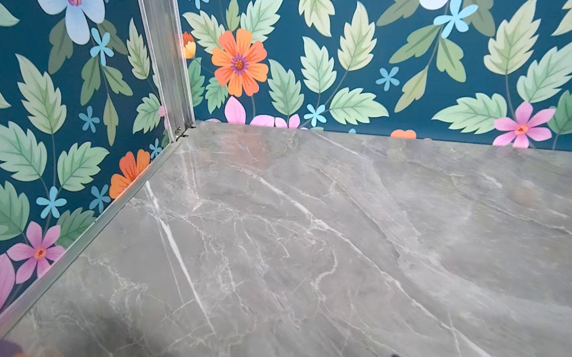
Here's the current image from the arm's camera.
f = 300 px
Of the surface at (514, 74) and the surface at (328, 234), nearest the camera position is the surface at (328, 234).
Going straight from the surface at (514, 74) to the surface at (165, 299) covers 0.434 m.
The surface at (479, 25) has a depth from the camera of 0.369 m.
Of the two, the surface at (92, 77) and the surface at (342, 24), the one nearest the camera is the surface at (92, 77).
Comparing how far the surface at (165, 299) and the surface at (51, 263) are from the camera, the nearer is the surface at (165, 299).
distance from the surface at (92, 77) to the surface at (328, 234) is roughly 0.295 m
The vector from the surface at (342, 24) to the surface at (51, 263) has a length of 0.414 m.
